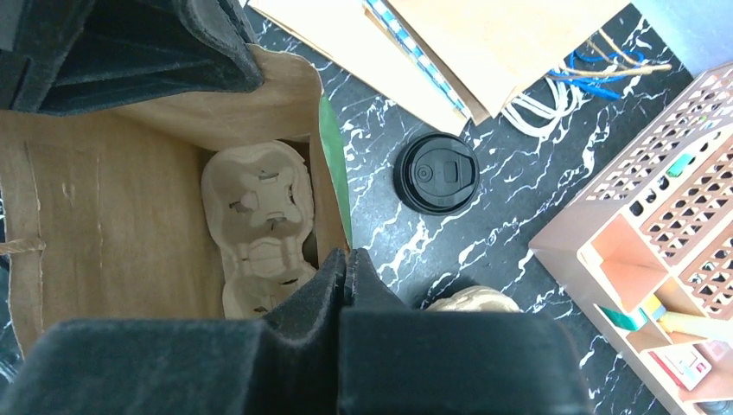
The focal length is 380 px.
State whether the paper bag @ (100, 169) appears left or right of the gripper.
Left.
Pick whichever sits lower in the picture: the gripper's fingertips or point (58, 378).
Point (58, 378).
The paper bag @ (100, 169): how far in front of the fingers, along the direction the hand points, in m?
About 0.048 m.
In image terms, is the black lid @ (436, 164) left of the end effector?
No.
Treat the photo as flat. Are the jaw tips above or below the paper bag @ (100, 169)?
Below.
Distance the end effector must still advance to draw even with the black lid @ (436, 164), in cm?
About 20.0 cm.
